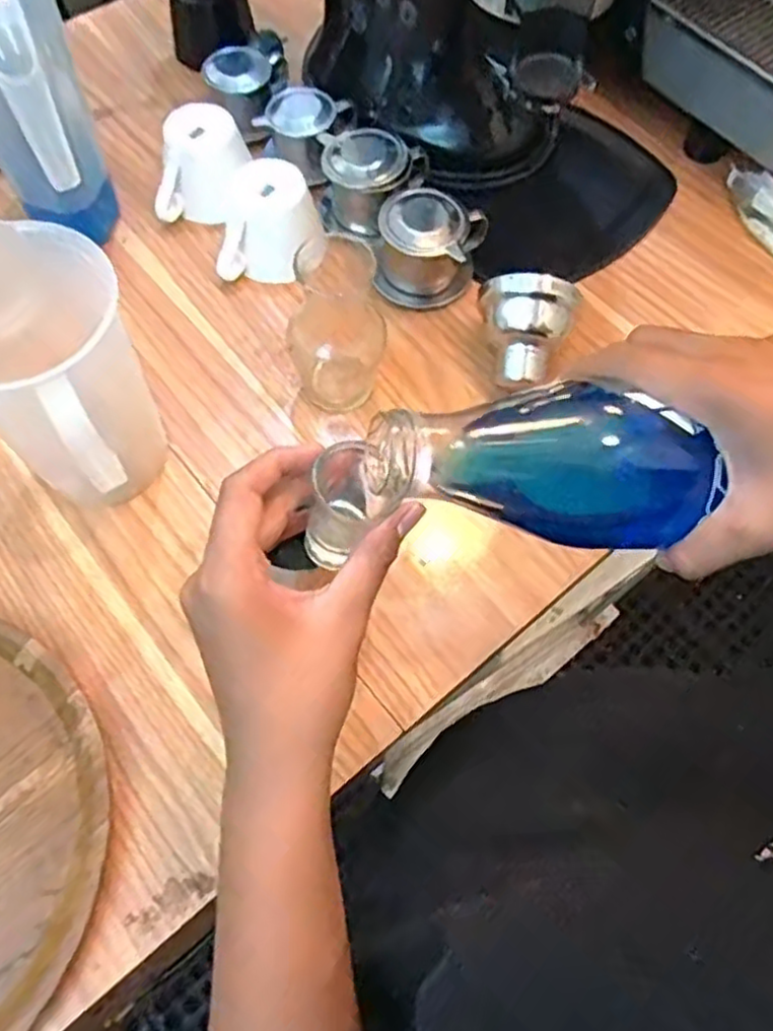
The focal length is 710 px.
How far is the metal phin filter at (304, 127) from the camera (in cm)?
66.0
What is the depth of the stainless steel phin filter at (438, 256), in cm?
60.0
